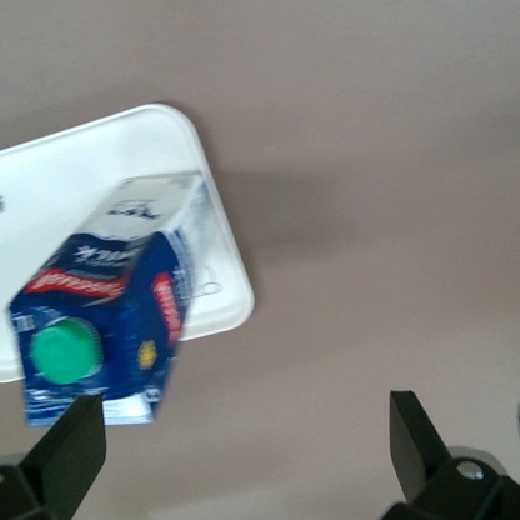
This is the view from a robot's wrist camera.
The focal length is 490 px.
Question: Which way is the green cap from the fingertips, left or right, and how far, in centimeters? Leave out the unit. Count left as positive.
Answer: +9.3

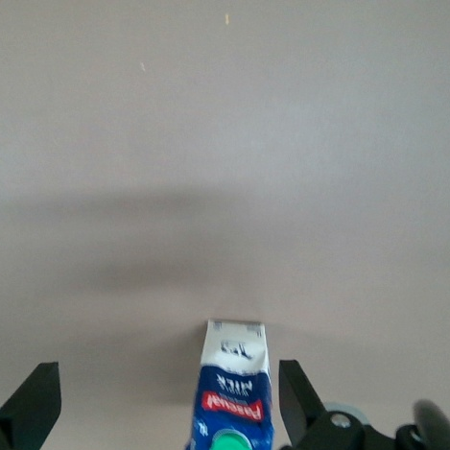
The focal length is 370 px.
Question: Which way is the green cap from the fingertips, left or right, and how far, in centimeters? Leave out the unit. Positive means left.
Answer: -4.1

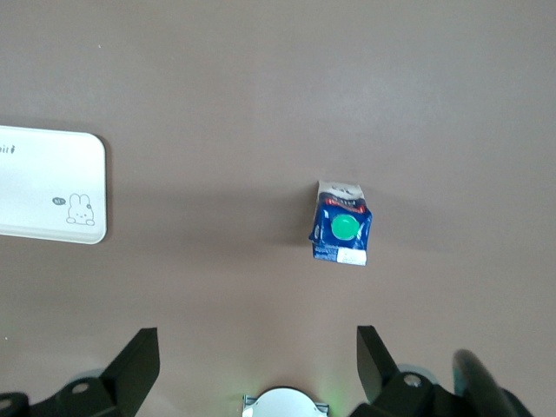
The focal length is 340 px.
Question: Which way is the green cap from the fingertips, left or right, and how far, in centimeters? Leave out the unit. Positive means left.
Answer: -9.7

